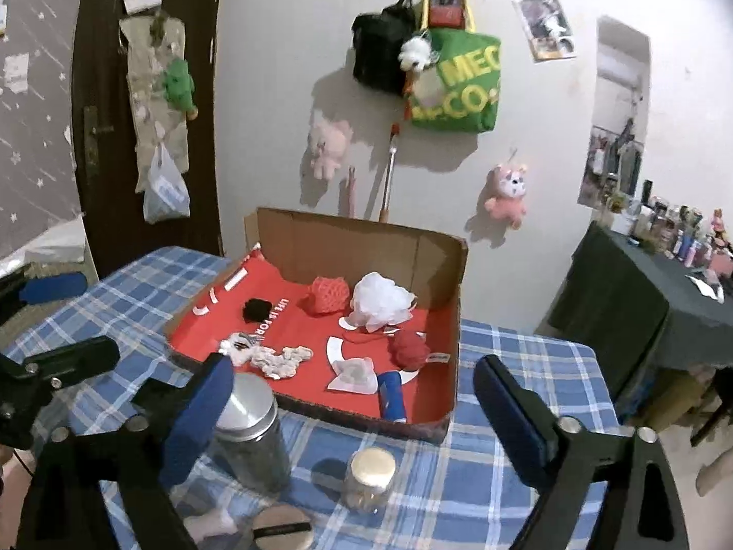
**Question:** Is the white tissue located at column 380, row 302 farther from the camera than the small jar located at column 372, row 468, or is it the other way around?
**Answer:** My answer is the white tissue.

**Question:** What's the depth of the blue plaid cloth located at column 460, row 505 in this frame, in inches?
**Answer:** About 9.2 inches from the camera.

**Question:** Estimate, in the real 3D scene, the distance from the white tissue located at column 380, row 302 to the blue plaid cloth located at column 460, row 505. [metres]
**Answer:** roughly 0.294 metres

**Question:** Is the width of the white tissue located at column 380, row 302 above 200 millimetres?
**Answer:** nope

